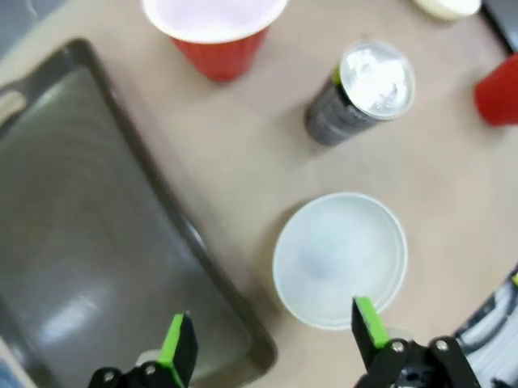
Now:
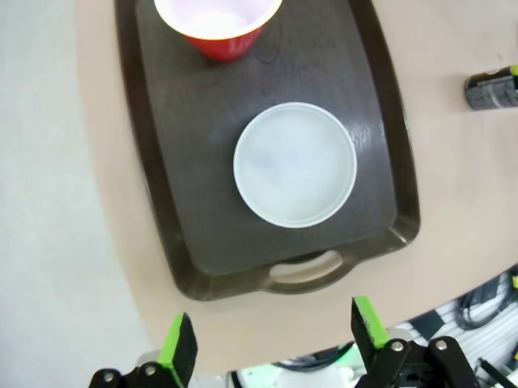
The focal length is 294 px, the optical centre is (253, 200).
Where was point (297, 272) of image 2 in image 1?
out of view
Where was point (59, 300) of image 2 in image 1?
out of view
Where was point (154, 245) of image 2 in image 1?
out of view
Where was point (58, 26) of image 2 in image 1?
out of view
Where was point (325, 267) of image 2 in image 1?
out of view
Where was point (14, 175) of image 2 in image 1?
out of view
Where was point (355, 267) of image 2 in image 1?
out of view
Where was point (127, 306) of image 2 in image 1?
out of view
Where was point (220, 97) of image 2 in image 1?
[19, 266]
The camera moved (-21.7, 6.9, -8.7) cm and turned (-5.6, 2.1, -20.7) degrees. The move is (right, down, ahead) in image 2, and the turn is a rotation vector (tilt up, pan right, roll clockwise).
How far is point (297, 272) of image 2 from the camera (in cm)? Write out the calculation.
Match in image 1: out of view, so can't triangulate
Depth ≈ 34.7 cm
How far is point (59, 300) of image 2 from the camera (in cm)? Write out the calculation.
Match in image 1: out of view, so can't triangulate
Depth ≈ 31.2 cm
